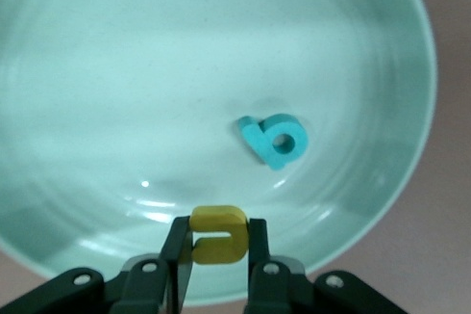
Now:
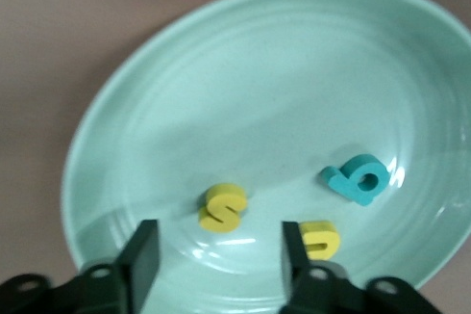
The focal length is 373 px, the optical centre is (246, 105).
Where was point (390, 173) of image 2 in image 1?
[310, 142]
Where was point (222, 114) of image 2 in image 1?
[146, 18]
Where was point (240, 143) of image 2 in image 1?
[158, 60]
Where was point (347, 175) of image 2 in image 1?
[263, 129]
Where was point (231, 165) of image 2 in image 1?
[143, 81]
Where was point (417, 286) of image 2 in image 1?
[306, 271]
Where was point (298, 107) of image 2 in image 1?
[230, 38]
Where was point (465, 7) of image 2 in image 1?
out of view
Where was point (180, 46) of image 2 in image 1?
out of view
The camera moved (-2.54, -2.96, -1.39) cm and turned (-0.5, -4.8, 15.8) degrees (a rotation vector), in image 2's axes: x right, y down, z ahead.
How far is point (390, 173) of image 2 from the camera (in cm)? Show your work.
Same point in image 1: (310, 142)
Lens distortion: small
Without the rotation = (310, 142) rotated by (0.5, 4.8, -15.8) degrees = (350, 116)
Disparity in y = 116 - 173 = -57 px
Pixels from centre = 116 - 105 = 11 px
Depth = (focal length * move down - pixels from centre * move ahead) / disparity = (373 * (-2.96) - 11 * (-1.39)) / (-57) = (-1104.08 - (-15.29)) / (-57) = -1088.79 / (-57) = 19.1 cm
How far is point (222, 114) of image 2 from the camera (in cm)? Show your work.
Same point in image 1: (146, 18)
Lens distortion: small
Without the rotation = (146, 18) rotated by (0.5, 4.8, -15.8) degrees = (159, 42)
Disparity in y = 42 - 114 = -72 px
Pixels from centre = 42 - 105 = -63 px
Depth = (focal length * move down - pixels from centre * move ahead) / disparity = (373 * (-2.96) - (-63) * (-1.39)) / (-72) = (-1104.08 - 87.57) / (-72) = -1191.65 / (-72) = 16.6 cm
